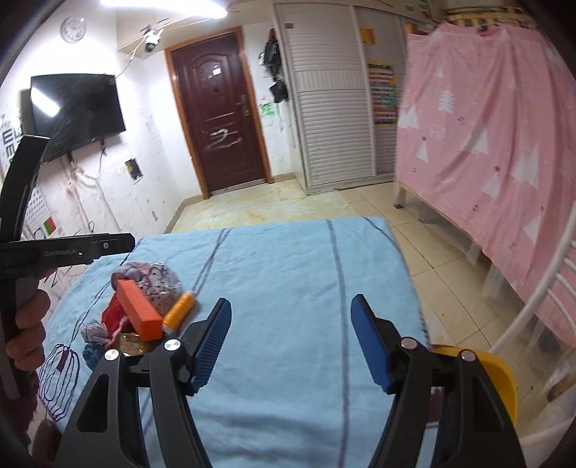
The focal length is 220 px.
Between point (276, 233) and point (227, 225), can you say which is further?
point (227, 225)

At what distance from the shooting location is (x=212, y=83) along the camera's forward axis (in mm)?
1881

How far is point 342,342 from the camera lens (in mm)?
171

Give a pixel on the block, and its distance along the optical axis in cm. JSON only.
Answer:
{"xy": [139, 310], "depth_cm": 17.6}

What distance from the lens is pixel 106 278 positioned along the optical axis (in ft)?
0.97

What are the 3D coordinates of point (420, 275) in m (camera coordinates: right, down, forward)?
(0.775, 0.176, 1.136)

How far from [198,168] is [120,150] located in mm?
1157

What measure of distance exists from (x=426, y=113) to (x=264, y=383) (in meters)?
1.67

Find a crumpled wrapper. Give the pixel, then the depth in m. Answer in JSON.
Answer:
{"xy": [158, 284], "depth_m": 0.229}

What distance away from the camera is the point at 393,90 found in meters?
1.68

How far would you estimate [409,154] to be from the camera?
4.509ft

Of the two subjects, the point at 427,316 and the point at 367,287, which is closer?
the point at 367,287

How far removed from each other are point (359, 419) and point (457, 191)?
1.39 meters

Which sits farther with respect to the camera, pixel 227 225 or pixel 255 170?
pixel 255 170

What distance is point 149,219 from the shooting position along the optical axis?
171.4cm

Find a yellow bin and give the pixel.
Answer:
(500, 374)

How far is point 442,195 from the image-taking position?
3.773ft

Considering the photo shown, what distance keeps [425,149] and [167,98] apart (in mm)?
2589

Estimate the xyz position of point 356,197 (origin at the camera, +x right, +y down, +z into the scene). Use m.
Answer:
(0.640, -0.457, 2.025)

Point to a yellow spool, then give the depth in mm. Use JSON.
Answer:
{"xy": [178, 311], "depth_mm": 206}

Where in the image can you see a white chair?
(530,308)

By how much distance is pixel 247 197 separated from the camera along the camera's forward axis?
241.8 cm
